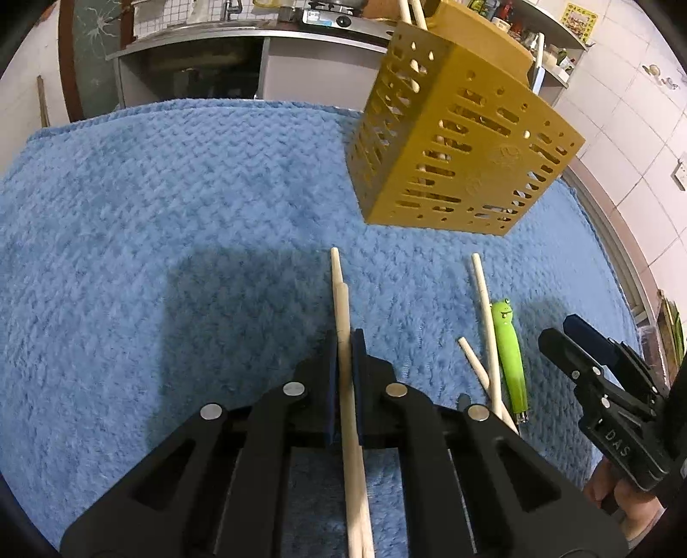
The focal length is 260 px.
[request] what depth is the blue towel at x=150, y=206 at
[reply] 13.9 centimeters
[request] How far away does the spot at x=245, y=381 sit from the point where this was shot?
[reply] 10.8 centimeters
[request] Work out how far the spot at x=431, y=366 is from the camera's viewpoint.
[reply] 13.5 centimeters
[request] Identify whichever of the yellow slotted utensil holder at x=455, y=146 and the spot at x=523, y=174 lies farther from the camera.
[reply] the spot at x=523, y=174
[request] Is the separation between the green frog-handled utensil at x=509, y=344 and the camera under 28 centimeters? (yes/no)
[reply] yes
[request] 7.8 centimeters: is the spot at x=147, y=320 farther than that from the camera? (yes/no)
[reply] yes
